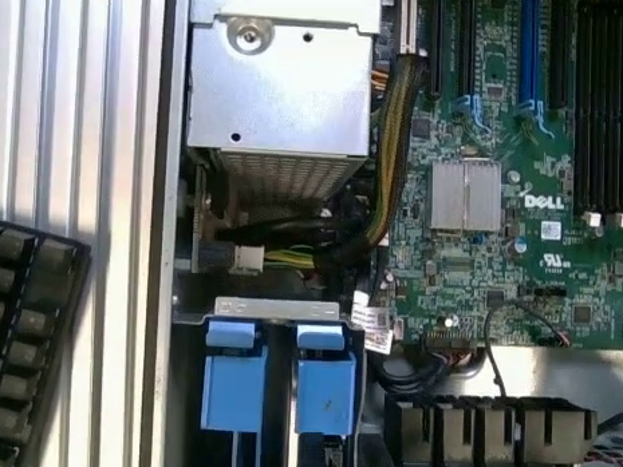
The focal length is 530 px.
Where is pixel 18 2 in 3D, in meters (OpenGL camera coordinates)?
(-0.192, 0.152, -0.342)

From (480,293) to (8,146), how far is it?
0.316 metres

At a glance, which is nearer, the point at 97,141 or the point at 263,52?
the point at 263,52

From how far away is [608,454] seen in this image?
31.1cm

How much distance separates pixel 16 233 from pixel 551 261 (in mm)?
325

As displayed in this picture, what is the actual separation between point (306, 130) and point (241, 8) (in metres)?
0.047

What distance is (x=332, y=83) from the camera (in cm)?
18.2

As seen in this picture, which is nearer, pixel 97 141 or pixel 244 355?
pixel 244 355

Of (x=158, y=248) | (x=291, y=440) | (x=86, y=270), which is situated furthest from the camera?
(x=86, y=270)

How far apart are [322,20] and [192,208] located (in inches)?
3.27

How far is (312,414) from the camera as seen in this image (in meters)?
0.183

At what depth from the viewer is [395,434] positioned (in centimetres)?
25.5

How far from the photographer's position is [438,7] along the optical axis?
0.338m

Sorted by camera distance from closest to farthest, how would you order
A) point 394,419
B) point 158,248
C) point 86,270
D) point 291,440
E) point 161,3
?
point 158,248 → point 291,440 → point 394,419 → point 86,270 → point 161,3

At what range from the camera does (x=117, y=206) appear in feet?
1.117

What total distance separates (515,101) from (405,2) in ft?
0.306

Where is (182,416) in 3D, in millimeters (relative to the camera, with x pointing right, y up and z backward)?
(-47, -68, -191)

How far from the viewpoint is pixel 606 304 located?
1.105ft

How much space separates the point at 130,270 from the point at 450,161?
0.707 ft

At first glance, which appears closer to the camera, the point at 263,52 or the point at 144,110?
the point at 263,52

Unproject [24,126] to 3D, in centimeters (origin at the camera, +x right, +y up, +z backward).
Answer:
(-18.6, 7.0, -33.8)

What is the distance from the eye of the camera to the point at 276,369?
0.203 meters

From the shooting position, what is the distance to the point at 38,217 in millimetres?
335
